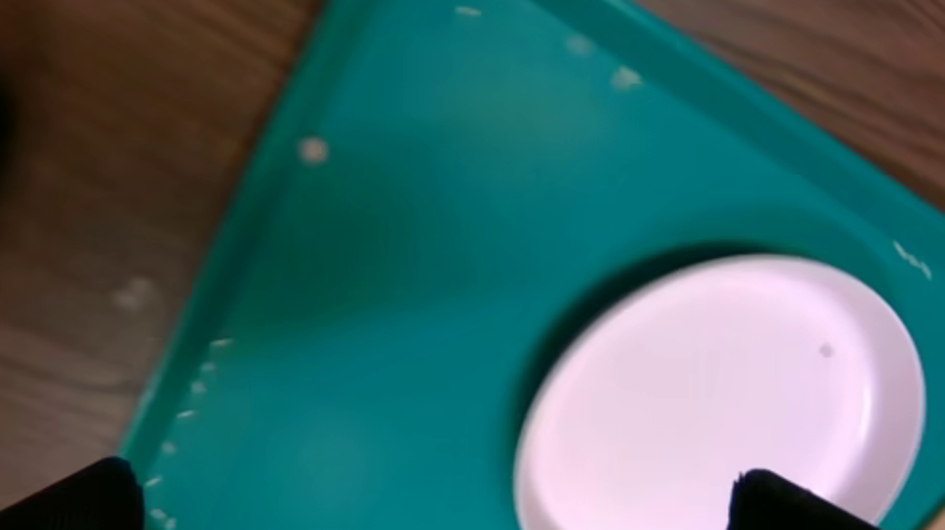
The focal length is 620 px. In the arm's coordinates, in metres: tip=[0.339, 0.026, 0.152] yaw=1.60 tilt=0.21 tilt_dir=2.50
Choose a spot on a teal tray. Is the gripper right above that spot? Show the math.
Teal tray: at (398, 274)
Where the gripper would land: (384, 246)
Gap right in the image ≈ 0.006 m
Gap up in the image ≈ -0.012 m
Image right, in the arm's axes = (cos(yaw), sin(yaw)) = (cos(1.60), sin(1.60)) = (-0.029, 1.000)
Image up, in the arm's axes = (-sin(yaw), cos(yaw)) = (-1.000, -0.029)
Move = gap right × image right + gap up × image up = 0.006 × (-0.029, 1.000) + (-0.012) × (-1.000, -0.029) = (0.012, 0.006) m
Target = tip + move = (0.339, 0.026) + (0.012, 0.006) = (0.351, 0.032) m
Length of the move = √(0.012² + 0.006²) = 0.013 m
Lined up (within 0.02 m)? 0.013 < 0.02, so yes
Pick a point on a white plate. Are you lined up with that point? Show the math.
White plate: at (721, 426)
Where the gripper would land: (384, 246)
Gap right in the image ≈ 0.156 m
Gap up in the image ≈ -0.090 m
Image right, in the arm's axes = (cos(yaw), sin(yaw)) = (cos(1.60), sin(1.60)) = (-0.029, 1.000)
Image up, in the arm's axes = (-sin(yaw), cos(yaw)) = (-1.000, -0.029)
Move = gap right × image right + gap up × image up = 0.156 × (-0.029, 1.000) + (-0.090) × (-1.000, -0.029) = (0.085, 0.159) m
Target = tip + move = (0.339, 0.026) + (0.085, 0.159) = (0.424, 0.185) m
Length of the move = √(0.085² + 0.159²) = 0.180 m
Lined up (within 0.02 m)? 0.180 ≥ 0.02, so no
